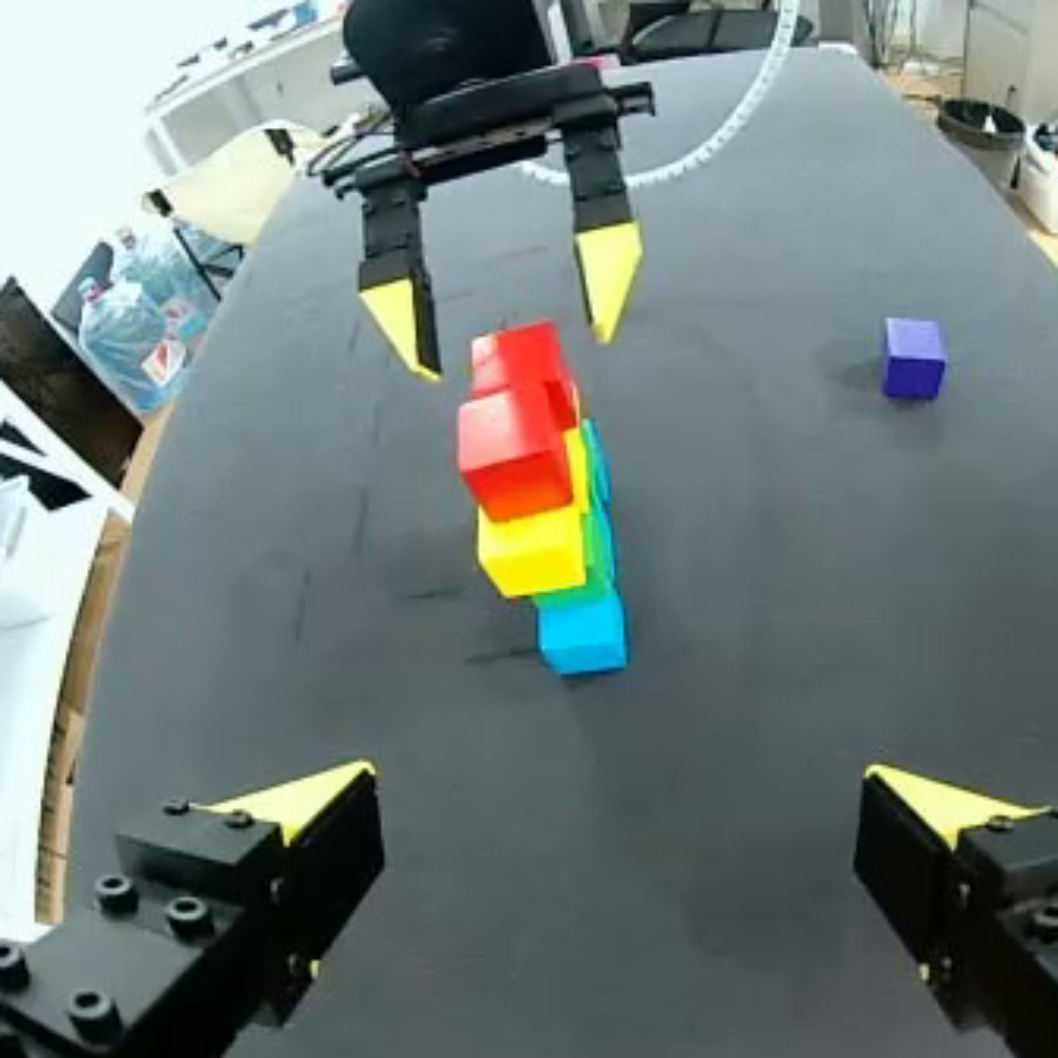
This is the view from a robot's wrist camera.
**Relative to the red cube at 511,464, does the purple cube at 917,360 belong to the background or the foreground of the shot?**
the background

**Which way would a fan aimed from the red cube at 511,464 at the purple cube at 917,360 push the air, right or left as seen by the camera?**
right

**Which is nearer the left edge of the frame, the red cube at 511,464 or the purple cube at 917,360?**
the red cube

